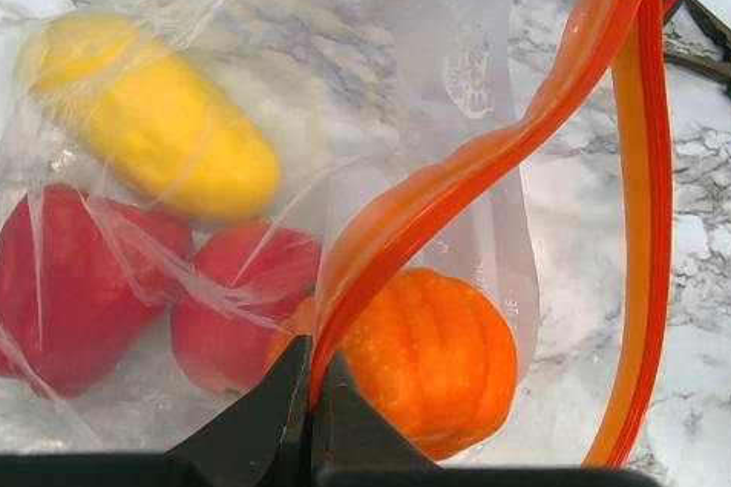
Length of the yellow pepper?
Estimated 13.2 centimeters.
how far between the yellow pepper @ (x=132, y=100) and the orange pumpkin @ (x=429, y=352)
It's about 17.5 centimeters.
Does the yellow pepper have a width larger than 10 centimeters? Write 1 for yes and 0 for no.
0
